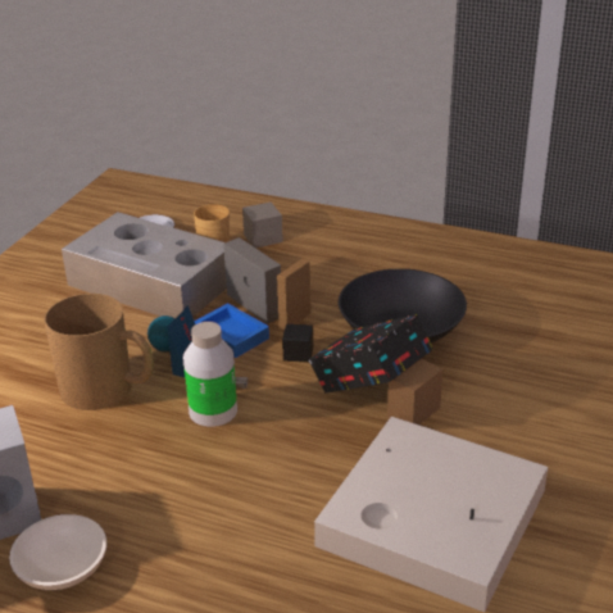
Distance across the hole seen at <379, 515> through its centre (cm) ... 3 centimeters
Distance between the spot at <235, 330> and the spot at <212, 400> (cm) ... 17 centimeters
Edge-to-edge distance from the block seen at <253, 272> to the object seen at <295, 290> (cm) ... 1 centimeter
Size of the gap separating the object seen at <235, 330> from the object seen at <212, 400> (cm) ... 7 centimeters
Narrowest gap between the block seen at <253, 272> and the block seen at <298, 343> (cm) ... 5 centimeters
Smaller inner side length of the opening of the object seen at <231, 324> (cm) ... 4 centimeters
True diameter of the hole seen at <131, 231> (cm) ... 4 centimeters
